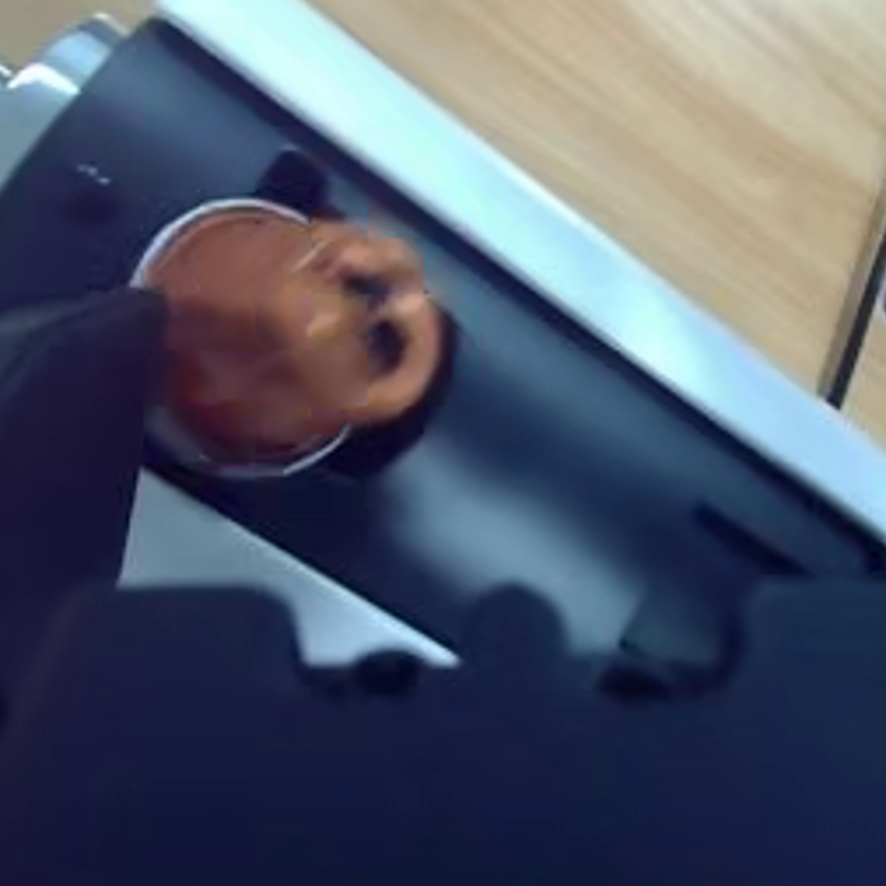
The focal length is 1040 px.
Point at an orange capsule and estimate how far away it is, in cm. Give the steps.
Pixel: (295, 327)
Edges: (274, 205), (313, 464)
Apparent span = sqrt((313 - 274)^2 + (464 - 205)^2) = 262 px
True span: about 3.4 cm
Distance from the camera = focal length * true span / apparent span = 1040 * 3.4 / 262 = 13.5 cm
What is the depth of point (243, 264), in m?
0.130
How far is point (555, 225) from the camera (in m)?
0.162
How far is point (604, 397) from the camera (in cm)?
15.2
